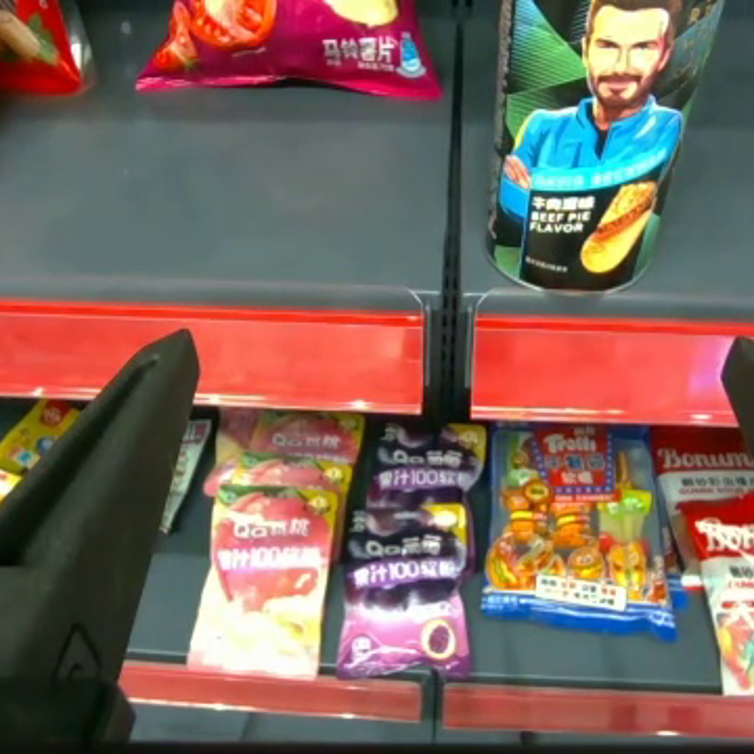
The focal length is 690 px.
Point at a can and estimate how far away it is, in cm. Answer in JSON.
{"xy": [604, 59], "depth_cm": 19.1}
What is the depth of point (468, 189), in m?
0.30
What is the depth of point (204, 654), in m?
0.57
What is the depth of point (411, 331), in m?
0.25
